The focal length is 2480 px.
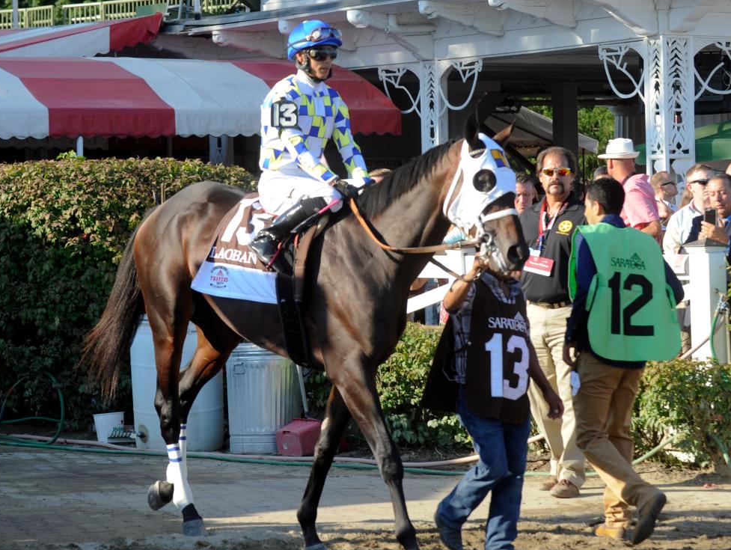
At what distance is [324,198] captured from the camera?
38.9 feet

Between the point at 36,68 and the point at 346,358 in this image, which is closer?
the point at 346,358

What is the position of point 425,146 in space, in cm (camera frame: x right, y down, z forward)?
(72, -154, 2973)

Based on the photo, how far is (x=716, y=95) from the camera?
109ft

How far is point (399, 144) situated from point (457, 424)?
24.9 m

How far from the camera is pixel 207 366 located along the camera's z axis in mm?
14206

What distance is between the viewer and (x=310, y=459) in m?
16.8

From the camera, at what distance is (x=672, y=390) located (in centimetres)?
1476

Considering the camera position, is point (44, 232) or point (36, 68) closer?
point (44, 232)

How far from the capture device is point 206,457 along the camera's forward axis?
55.9 ft

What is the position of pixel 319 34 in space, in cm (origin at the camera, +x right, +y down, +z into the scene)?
(-23, -120, 1234)

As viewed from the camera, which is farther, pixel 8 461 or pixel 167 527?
pixel 8 461

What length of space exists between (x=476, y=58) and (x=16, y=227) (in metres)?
11.5

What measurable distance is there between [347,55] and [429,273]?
15054 mm

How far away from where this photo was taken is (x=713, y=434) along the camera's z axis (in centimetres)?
1489

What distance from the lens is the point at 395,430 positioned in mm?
17201

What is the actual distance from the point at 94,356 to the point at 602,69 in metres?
21.8

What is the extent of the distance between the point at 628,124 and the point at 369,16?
18949mm

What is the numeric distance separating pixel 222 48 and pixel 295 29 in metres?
21.5

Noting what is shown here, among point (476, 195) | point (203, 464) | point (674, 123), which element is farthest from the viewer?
point (674, 123)

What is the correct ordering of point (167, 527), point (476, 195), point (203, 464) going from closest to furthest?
1. point (476, 195)
2. point (167, 527)
3. point (203, 464)

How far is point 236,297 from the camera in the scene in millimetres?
12805

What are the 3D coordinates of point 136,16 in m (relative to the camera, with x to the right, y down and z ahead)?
(-3.39, -3.82, 36.80)
